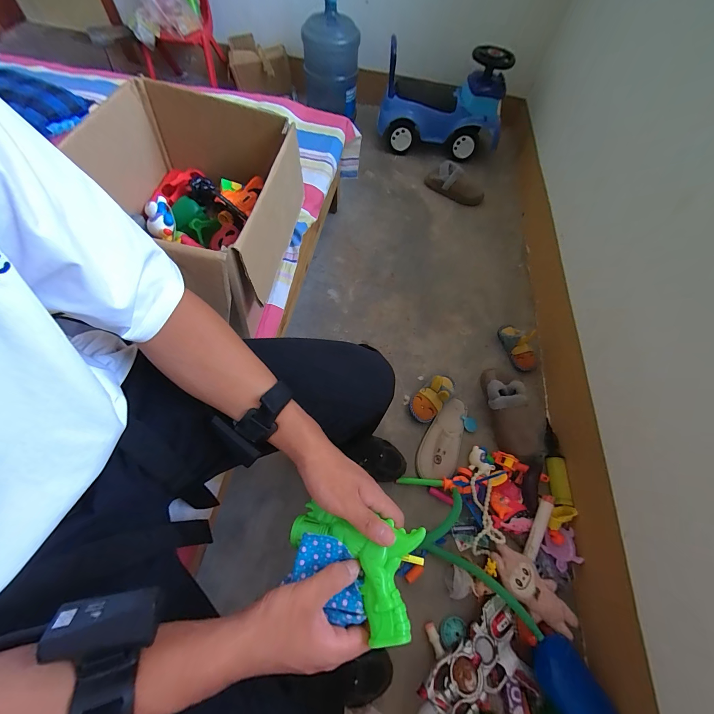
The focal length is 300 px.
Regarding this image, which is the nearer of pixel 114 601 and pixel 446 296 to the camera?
pixel 114 601

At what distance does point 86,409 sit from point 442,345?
91.8cm

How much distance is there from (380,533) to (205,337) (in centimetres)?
26.2

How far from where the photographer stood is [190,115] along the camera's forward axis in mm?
553

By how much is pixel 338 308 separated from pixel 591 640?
3.496ft

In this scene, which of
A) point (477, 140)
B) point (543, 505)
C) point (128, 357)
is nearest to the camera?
point (128, 357)

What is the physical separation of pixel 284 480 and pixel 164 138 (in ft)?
2.60

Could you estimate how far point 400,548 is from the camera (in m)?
0.30

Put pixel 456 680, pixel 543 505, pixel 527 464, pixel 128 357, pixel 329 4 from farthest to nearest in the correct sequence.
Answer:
pixel 329 4, pixel 527 464, pixel 543 505, pixel 456 680, pixel 128 357

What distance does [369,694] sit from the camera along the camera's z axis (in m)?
0.58

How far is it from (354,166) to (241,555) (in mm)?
1299

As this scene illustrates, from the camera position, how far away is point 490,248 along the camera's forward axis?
1209 mm

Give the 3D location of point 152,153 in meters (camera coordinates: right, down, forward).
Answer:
(-0.402, -0.401, 0.599)

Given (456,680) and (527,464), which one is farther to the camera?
(527,464)

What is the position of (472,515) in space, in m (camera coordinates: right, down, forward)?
(0.287, 0.394, 0.757)

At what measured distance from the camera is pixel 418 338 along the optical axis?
1.02 meters

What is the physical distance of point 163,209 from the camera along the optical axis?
542mm

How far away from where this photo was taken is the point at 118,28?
142.8 cm

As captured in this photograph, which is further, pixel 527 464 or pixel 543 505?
pixel 527 464

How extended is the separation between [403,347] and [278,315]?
48.3 cm

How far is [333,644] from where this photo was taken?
26.0cm

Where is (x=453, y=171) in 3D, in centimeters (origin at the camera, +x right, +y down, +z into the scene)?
(42.8, -82.7, 135.5)

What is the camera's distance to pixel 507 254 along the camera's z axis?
1205 mm
